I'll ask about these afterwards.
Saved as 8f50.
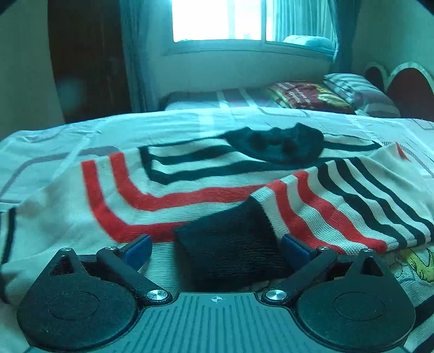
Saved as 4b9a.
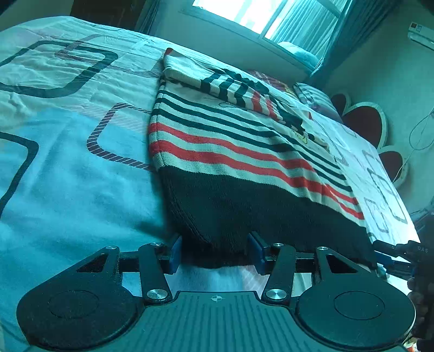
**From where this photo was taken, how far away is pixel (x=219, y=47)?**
167.0 cm

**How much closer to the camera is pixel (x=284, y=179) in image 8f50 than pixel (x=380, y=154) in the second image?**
119.7 cm

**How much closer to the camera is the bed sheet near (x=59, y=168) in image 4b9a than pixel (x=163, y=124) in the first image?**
19.7 cm

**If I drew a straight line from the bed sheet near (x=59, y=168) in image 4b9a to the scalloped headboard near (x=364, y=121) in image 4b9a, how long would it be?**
227.5 cm

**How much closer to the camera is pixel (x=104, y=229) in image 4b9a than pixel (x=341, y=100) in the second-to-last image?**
98.6 cm

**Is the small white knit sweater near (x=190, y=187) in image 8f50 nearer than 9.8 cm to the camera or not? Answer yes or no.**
no

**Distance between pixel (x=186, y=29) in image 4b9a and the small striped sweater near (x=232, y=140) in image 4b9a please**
191.7 cm

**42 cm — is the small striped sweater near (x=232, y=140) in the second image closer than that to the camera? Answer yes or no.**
yes

